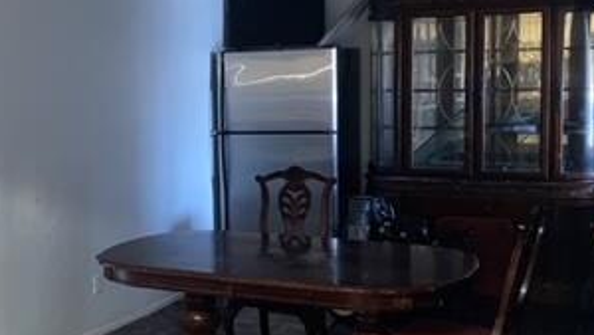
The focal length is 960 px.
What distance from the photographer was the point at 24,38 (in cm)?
450

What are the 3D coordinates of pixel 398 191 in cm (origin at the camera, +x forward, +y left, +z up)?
(594, -61, -15)

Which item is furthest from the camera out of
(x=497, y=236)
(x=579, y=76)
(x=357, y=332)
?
(x=579, y=76)

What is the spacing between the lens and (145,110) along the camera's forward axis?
5.58m

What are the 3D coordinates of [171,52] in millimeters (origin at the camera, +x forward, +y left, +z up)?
(5835, 771, 704)

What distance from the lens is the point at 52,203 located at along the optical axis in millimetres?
4770

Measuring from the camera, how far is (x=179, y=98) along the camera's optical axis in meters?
5.97

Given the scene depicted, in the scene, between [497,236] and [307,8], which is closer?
[497,236]

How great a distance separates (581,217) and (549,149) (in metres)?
0.42

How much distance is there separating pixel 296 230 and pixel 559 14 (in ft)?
6.70

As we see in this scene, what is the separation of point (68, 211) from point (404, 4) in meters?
2.38

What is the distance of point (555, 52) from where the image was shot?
5.63 m

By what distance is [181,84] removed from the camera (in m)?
5.98

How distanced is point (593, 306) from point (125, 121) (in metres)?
2.92

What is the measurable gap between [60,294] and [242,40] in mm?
2312

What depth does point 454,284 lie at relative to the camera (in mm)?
3651

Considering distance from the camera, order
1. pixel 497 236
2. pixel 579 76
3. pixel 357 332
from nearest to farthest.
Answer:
1. pixel 357 332
2. pixel 497 236
3. pixel 579 76

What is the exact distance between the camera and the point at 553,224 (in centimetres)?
569

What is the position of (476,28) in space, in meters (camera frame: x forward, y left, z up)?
(5.73, -1.02, 0.80)

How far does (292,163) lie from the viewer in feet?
19.7

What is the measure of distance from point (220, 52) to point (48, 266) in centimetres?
200

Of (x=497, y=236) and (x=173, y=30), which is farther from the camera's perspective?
(x=173, y=30)

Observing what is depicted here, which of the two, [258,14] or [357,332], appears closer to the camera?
[357,332]
